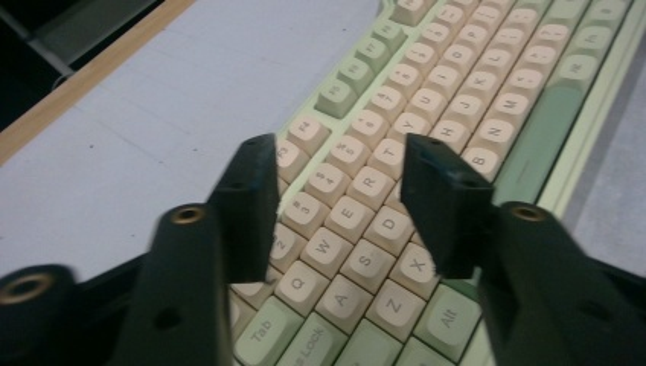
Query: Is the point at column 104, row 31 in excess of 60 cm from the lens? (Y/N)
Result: Y.
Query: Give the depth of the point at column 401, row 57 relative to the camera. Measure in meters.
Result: ~0.197 m.
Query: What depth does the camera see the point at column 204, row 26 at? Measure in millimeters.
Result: ~335 mm.
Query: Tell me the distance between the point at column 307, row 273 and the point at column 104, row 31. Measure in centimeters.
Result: ~166.7 cm.
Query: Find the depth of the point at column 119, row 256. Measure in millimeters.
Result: ~208 mm.
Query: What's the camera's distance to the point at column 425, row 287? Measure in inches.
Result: ~5.1 in.
